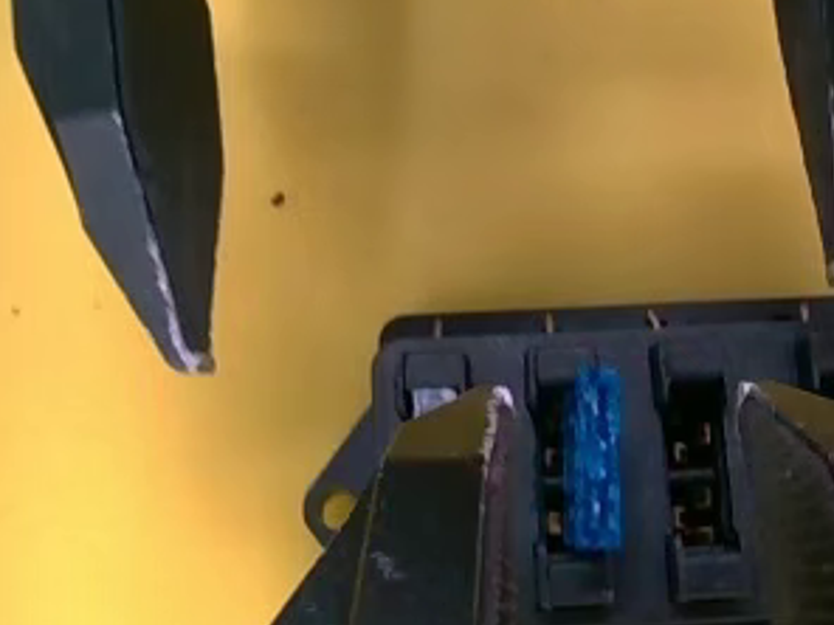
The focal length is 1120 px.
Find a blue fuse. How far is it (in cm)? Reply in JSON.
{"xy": [595, 409], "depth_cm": 12.7}
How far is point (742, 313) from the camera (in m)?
0.151
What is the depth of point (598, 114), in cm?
16.6
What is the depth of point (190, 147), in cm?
13.1
